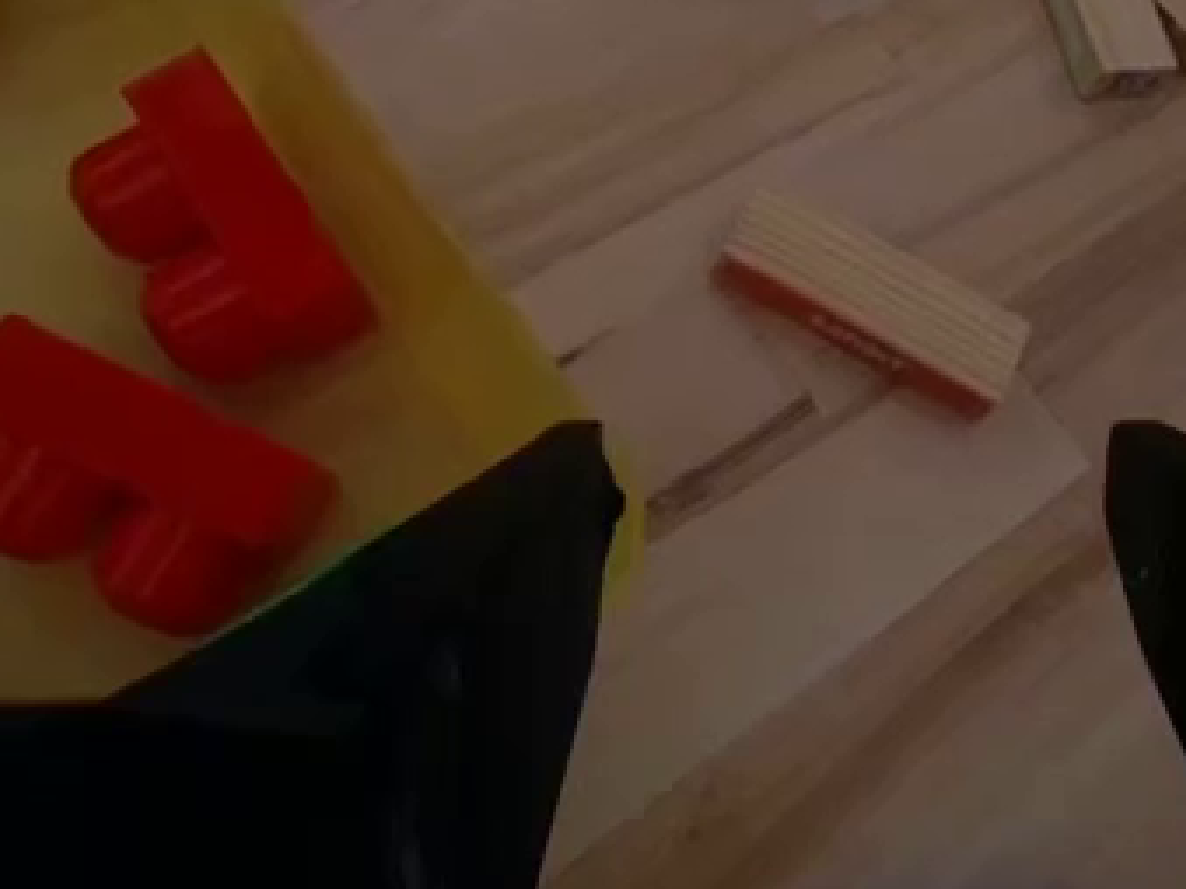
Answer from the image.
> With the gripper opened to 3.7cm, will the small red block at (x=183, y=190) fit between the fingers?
nope
